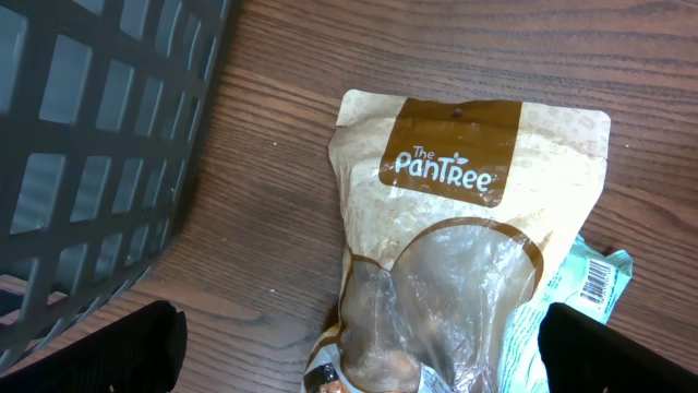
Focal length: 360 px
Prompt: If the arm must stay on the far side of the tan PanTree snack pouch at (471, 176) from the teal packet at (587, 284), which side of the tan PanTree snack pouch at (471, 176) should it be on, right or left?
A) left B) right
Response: A) left

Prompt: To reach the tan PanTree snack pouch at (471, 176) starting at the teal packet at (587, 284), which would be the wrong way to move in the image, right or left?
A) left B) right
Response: B) right

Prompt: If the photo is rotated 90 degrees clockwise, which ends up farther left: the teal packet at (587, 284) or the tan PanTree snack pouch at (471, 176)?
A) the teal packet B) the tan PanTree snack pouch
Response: A) the teal packet

